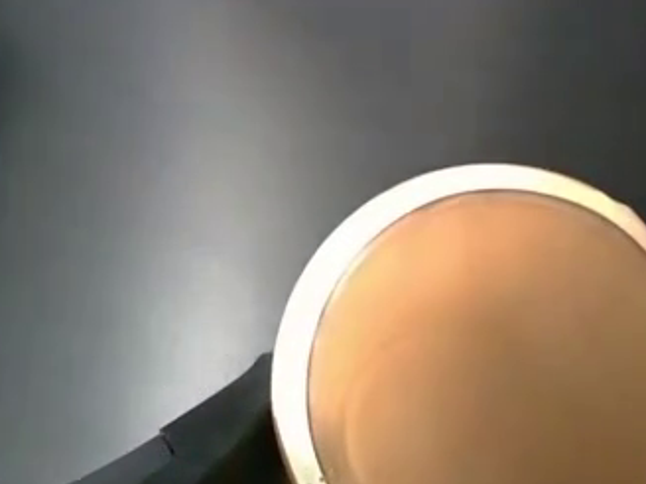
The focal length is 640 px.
The surface at column 641, row 178 is how far from the surface at column 639, row 461? (in centimeters) 14.3 cm
The surface at column 162, row 30 is how far from the surface at column 288, row 115? (in centimeters) 5.1 cm
The surface at column 213, row 335 is how far from the surface at column 576, row 353? (in centimeters) 13.7 cm
Let me know the depth of the surface at column 639, row 461. (in centimeters) 7.3 cm
In terms of distance from the camera, does the surface at column 576, row 353 exceed the surface at column 162, row 30? No
